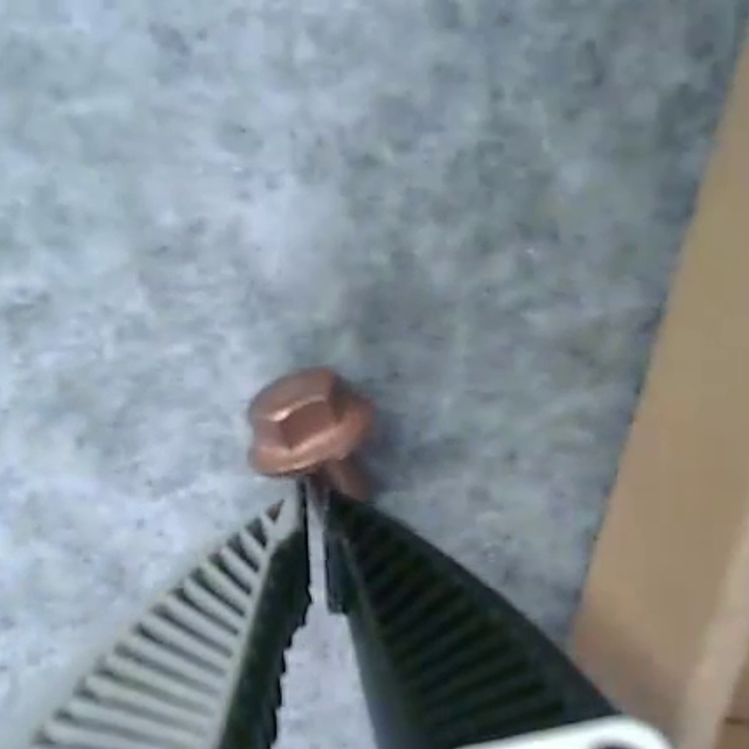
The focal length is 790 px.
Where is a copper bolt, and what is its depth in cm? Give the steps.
Location: (310, 424)
Edge pixels: (306, 474), (313, 368)
Apparent size = √((313 − 306)² + (474 − 368)²) = 106 px
Real size ≈ 1.5 cm
Depth = focal length × real size ÷ apparent size = 790 × 1.5 ÷ 106 = 11.2 cm
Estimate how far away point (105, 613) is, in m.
0.137
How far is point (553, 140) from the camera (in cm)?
11.7
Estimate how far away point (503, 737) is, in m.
0.080
